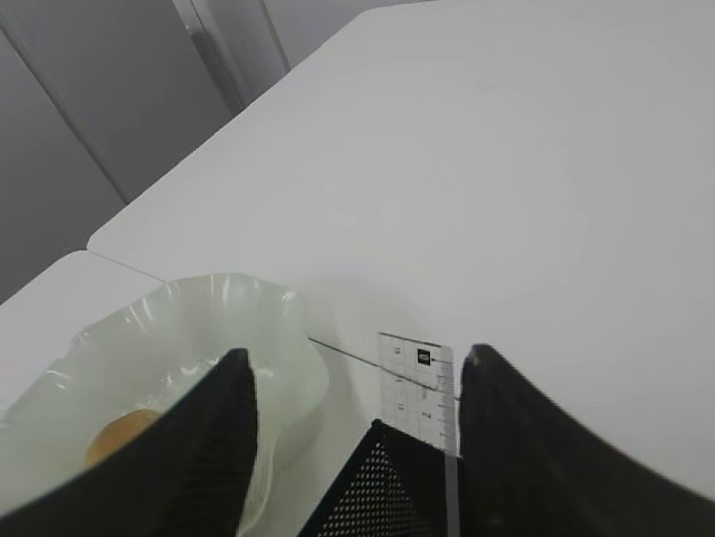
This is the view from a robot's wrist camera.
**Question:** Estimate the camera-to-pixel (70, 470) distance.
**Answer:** The camera is separated from pixel (70, 470) by 35.5 centimeters.

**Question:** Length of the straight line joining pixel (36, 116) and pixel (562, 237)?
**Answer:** The segment joining pixel (36, 116) and pixel (562, 237) has a length of 91.9 centimeters.

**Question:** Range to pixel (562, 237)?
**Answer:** Pixel (562, 237) sits 38.9 centimeters from the camera.

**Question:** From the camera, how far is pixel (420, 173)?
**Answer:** The depth of pixel (420, 173) is 51.3 centimeters.

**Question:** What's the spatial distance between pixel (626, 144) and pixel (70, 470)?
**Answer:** distance from pixel (626, 144) to pixel (70, 470) is roughly 46.6 centimeters

